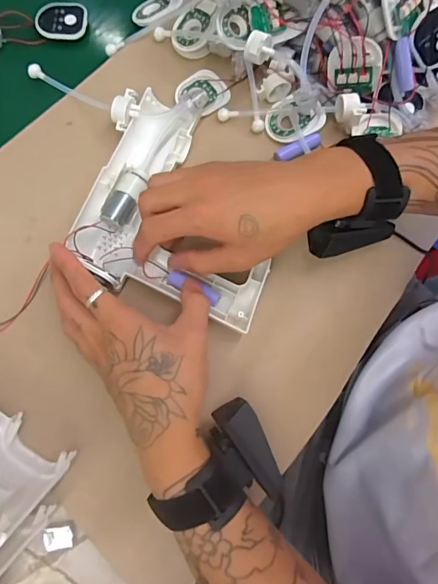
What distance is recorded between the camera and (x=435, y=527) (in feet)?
1.06

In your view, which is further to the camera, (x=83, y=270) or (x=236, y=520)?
(x=83, y=270)

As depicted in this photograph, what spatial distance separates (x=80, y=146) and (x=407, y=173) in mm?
304

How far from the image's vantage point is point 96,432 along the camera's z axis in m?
0.36

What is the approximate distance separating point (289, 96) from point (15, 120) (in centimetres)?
37.7

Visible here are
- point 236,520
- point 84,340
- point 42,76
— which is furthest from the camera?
point 42,76

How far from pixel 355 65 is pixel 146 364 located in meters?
0.35

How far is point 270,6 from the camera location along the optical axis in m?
0.41

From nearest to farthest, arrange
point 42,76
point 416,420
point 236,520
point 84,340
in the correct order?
point 236,520 < point 84,340 < point 416,420 < point 42,76

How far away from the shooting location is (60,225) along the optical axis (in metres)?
0.41

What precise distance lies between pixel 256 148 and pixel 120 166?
0.15 metres

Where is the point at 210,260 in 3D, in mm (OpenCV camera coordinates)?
(-12, -29, 350)

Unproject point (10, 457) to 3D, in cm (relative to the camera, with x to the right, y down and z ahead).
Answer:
(-17.5, 13.4, 33.8)

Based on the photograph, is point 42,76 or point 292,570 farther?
point 42,76

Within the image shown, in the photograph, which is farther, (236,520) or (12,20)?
(12,20)

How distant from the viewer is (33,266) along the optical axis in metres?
0.39

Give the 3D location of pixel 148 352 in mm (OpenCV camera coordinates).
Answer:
(-55, 41, 309)

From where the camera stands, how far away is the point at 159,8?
46.0 cm

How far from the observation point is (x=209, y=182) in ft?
1.08

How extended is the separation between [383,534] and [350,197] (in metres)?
0.27

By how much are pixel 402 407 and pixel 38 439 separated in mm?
312

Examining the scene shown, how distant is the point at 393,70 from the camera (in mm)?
432

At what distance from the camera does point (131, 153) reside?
1.335ft
